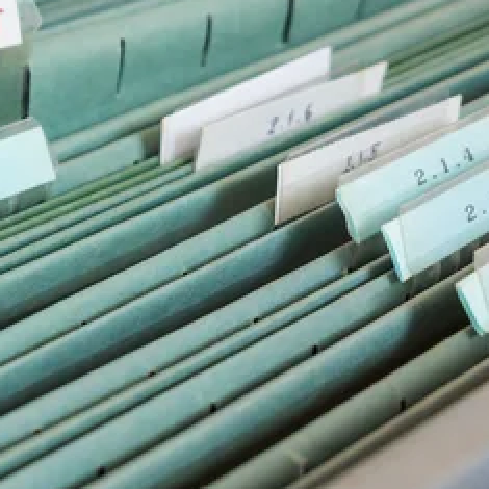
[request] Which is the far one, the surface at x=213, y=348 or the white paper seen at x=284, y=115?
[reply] the white paper seen at x=284, y=115
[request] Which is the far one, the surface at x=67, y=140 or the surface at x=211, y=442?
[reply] the surface at x=67, y=140
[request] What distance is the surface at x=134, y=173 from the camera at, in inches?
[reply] 17.6 inches
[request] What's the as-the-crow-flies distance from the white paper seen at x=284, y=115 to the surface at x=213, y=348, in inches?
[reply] 3.2 inches
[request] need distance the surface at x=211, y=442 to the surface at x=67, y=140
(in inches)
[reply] 4.0 inches
